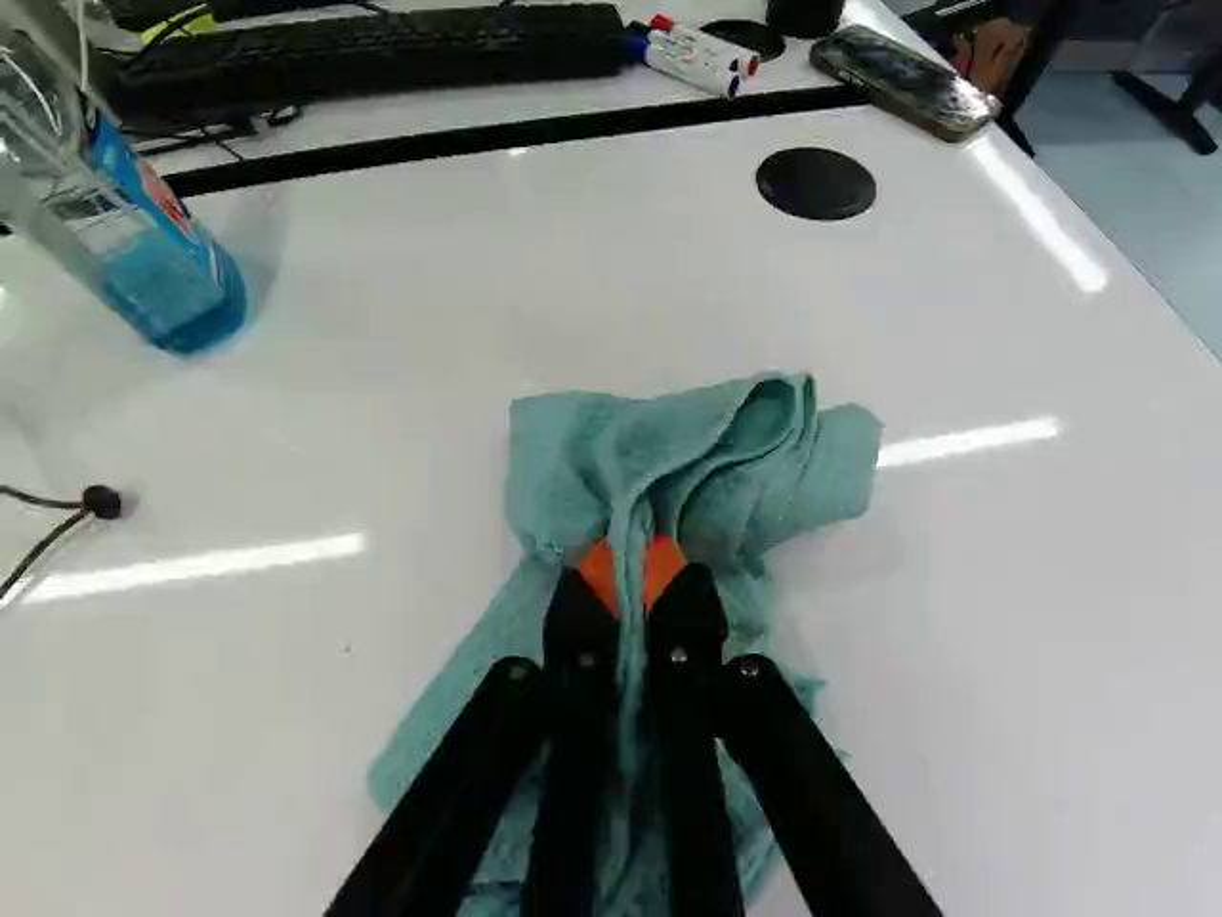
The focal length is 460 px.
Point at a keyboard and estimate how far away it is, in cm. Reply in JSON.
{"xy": [365, 58], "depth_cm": 37.8}
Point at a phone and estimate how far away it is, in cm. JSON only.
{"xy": [907, 81], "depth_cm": 38.7}
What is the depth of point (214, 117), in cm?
36.8
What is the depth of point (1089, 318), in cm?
28.6
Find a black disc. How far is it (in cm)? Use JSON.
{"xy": [816, 186], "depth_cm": 34.4}
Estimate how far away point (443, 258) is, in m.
0.313
